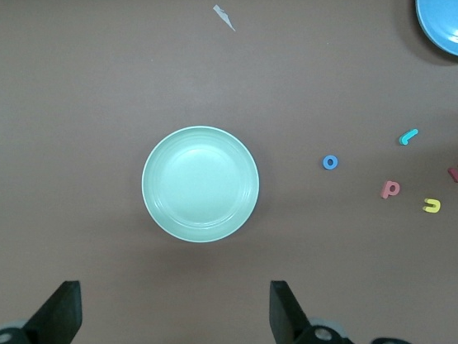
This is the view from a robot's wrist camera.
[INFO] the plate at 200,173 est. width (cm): 19.6
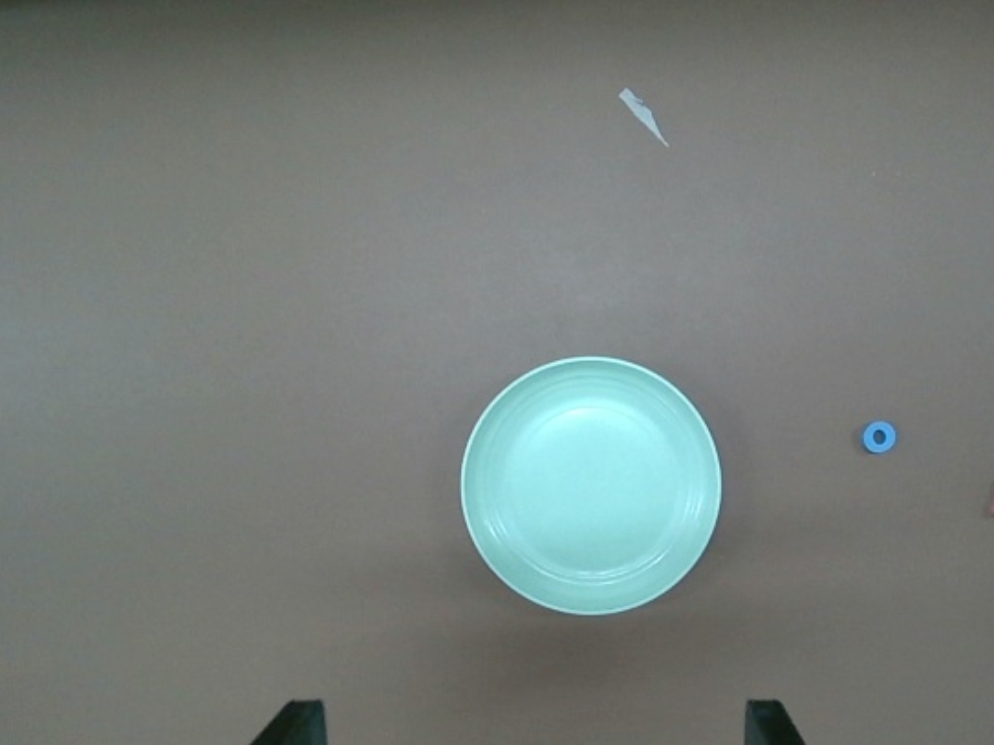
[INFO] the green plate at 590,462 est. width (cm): 19.6
